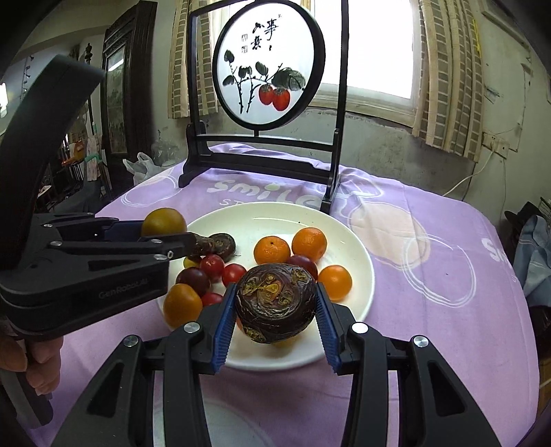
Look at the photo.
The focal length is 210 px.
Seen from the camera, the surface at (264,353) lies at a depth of 17cm.
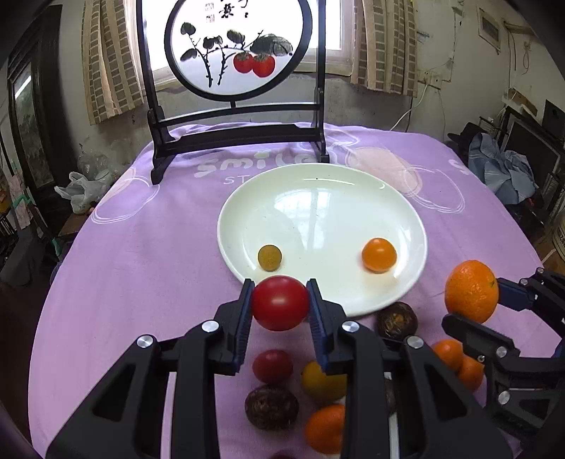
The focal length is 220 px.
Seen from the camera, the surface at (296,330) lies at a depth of 19cm.
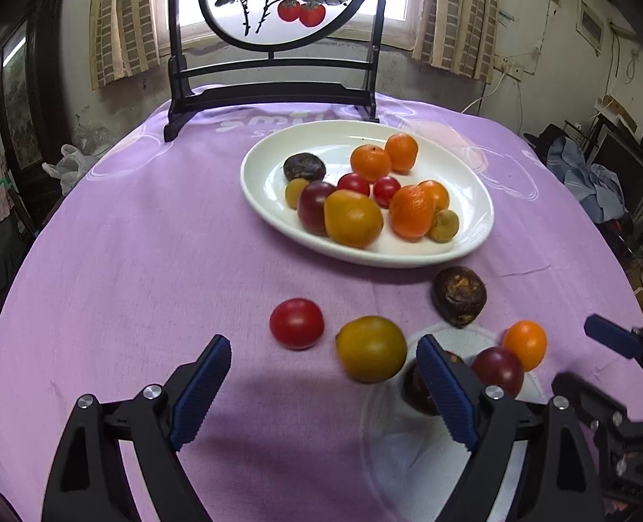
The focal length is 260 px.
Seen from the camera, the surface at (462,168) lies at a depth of 27cm.
